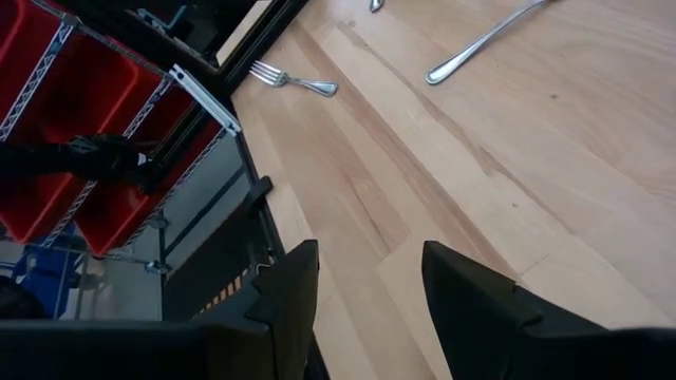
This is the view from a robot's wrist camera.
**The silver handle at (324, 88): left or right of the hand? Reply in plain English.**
The silver handle at (324, 88)? left.

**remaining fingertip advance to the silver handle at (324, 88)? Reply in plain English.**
About 382 mm along the axis.

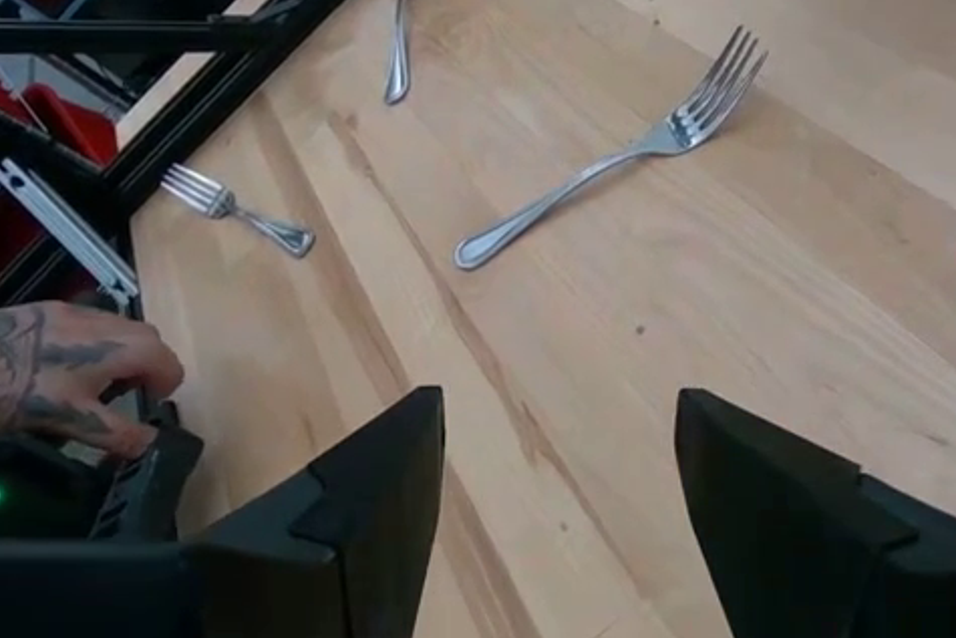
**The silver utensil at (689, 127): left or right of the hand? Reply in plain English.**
The silver utensil at (689, 127)? right.

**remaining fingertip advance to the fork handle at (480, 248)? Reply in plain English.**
About 256 mm along the axis.

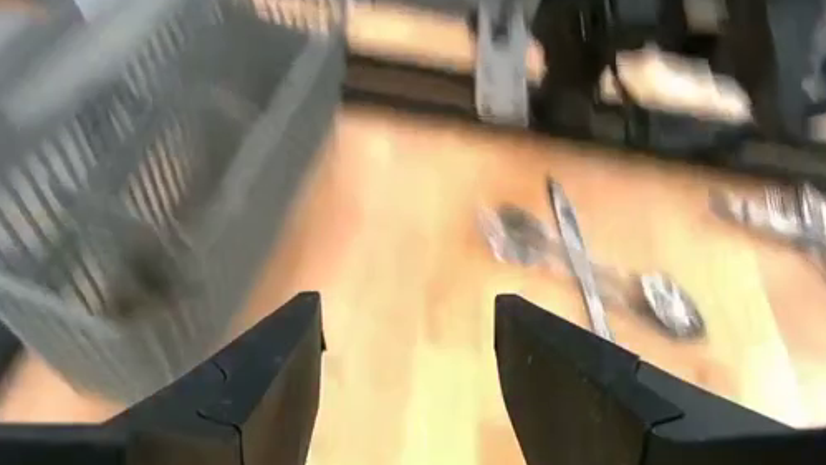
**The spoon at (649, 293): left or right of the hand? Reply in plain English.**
The spoon at (649, 293)? right.

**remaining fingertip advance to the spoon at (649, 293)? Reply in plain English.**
About 277 mm along the axis.

